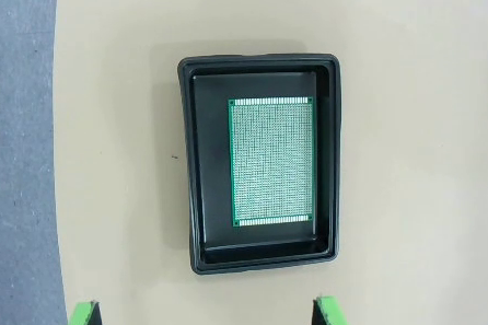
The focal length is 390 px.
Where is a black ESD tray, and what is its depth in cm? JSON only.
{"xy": [212, 80], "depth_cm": 33.7}
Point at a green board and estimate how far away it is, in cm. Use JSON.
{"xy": [270, 129], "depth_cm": 35.3}
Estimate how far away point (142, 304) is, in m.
0.39
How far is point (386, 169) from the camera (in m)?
0.37
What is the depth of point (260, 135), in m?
0.35
